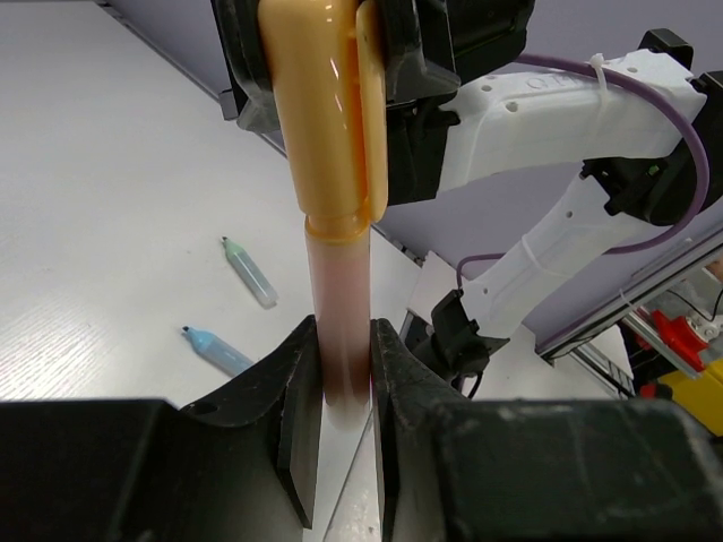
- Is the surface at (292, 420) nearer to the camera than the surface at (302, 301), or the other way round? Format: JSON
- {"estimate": "surface at (292, 420)"}
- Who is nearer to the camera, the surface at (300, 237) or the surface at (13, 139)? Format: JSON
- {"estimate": "surface at (13, 139)"}
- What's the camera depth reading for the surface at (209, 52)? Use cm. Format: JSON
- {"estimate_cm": 76.4}
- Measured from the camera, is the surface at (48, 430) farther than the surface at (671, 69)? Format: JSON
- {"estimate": false}
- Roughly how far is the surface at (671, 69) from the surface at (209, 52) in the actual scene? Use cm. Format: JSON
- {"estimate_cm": 70.8}
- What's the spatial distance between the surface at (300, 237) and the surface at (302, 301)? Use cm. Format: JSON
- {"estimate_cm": 11.9}
